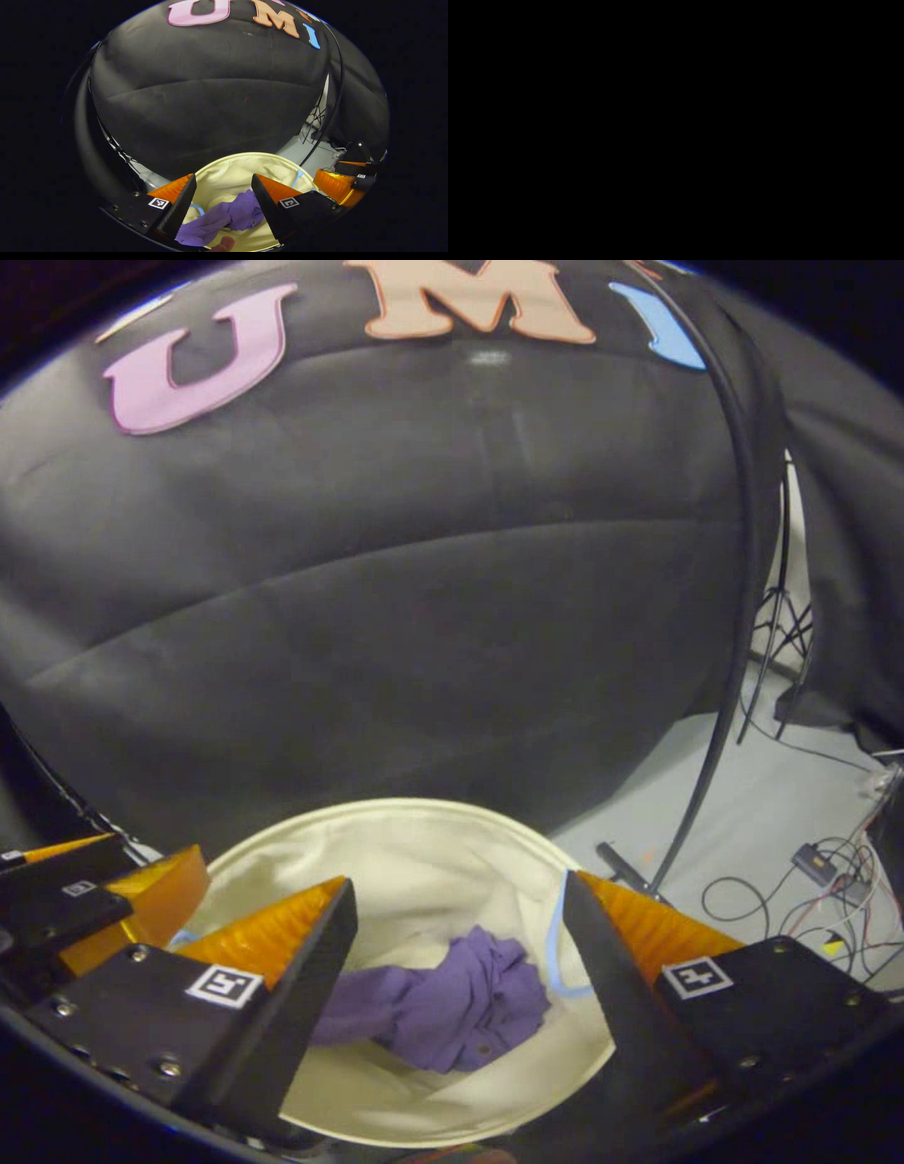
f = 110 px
Prompt: Could you estimate how far the spot at (184,127) is from the camera? (in cm) Reply in plain English.
Response: The scene depth at the spot at (184,127) is 46.6 centimeters.

Prompt: How far away does the spot at (222,118) sit from the point where this was shot? (in cm) Reply in plain English.
Response: From the lens, the spot at (222,118) is about 50.2 centimeters away.

Prompt: Range to the spot at (174,63)? (in cm) Reply in plain English.
Response: Measured from the camera, the spot at (174,63) is 30.8 centimeters away.

Prompt: Estimate the camera's range to the spot at (253,81). (in cm) Reply in plain English.
Response: The camera sees the spot at (253,81) at a depth of 43.4 centimeters.

Prompt: farther from camera: the spot at (301,79) than the spot at (299,121)? Yes or no?
Response: No

